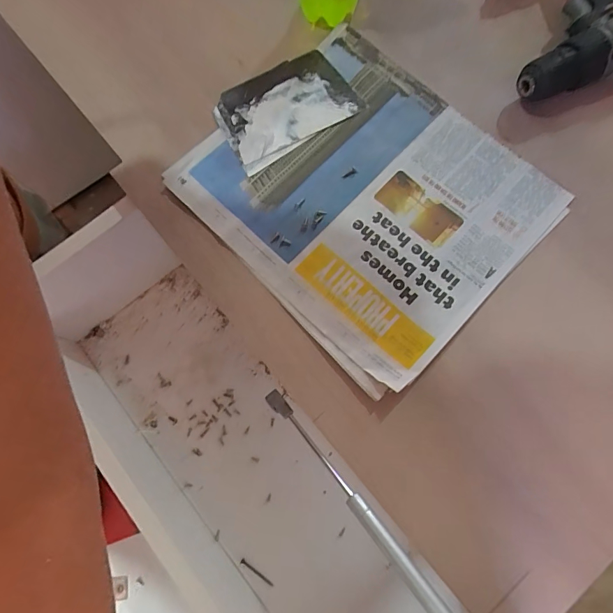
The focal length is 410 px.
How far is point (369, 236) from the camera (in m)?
0.398
